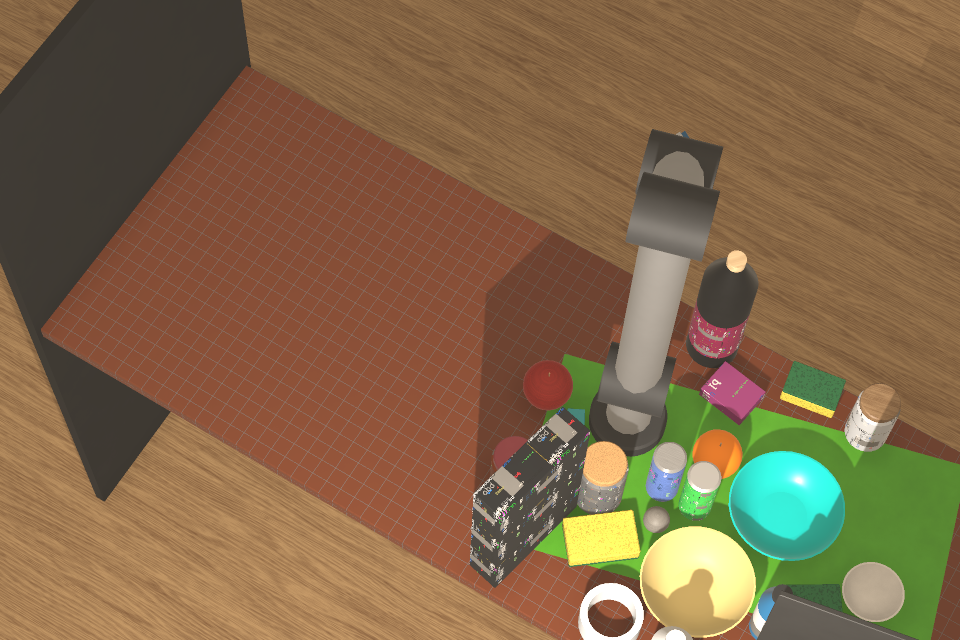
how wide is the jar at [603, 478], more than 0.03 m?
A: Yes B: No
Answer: A: Yes
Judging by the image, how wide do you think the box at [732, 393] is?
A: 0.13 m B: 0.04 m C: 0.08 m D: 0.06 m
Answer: C: 0.08 m
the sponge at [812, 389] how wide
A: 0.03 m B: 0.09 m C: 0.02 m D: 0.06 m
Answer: B: 0.09 m
